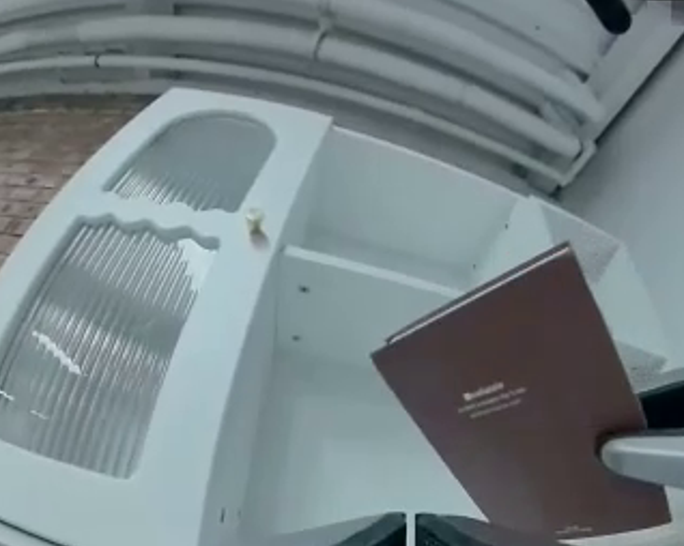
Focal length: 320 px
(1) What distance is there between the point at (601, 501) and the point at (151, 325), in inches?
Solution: Somewhere around 15.9 inches.
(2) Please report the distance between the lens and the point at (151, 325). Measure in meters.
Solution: Maybe 0.285 meters.
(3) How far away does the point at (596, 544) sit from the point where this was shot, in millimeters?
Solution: Roughly 200 millimeters from the viewpoint.
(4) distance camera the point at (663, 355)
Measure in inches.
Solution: The camera is 15.6 inches from the point at (663, 355).
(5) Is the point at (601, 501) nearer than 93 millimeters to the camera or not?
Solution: No
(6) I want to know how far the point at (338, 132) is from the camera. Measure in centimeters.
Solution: I'd say 59.3 centimeters.
